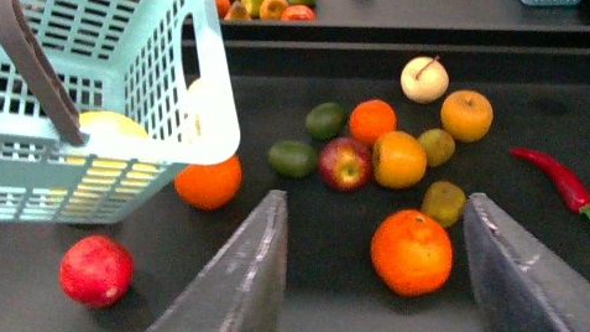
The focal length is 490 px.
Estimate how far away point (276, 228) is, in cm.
8.7
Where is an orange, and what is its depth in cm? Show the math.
Pixel: (413, 250)
Opposite edges: (381, 223), (443, 285)
Span in pixels = √((443 - 381)² + (285 - 223)²) = 88 px
Actual span ≈ 10.1 cm
Distance from the camera = focal length · actual span / span in pixels = 490 · 10.1 / 88 = 56.2 cm
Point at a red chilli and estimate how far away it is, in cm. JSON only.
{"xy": [557, 176], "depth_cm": 74.8}
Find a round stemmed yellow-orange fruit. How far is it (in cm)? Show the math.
Pixel: (468, 117)
Opposite edges: (467, 89), (467, 143)
Span in pixels = 143 - 89 = 54 px
Actual span ≈ 9.5 cm
Distance from the camera = focal length · actual span / span in pixels = 490 · 9.5 / 54 = 86.2 cm
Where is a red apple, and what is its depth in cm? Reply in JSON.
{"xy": [344, 164], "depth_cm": 72.1}
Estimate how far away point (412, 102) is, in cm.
96.3
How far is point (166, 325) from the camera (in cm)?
6.4
